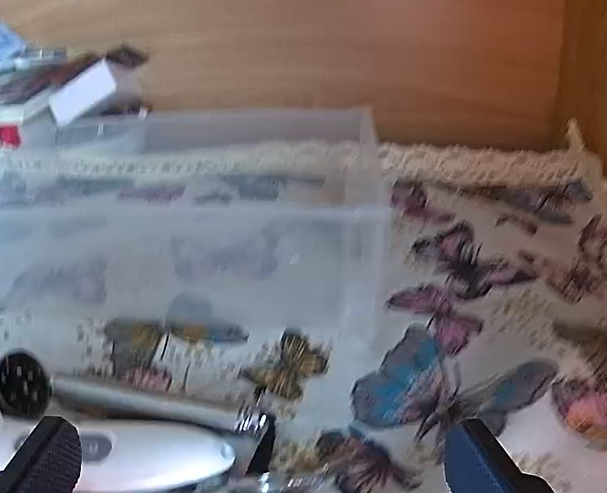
Which object lies further away from the lens, the spot at (227, 186) or the spot at (310, 310)?
the spot at (227, 186)
Which is closer to where the photo was taken from, the spot at (190, 61) or the spot at (456, 282)?
the spot at (456, 282)
What distance is the spot at (275, 38) from the camera at? Roughly is fine.
0.45 m
If I'm looking through this camera, how far away is the spot at (291, 61)? Roughly is fine.
0.47 m
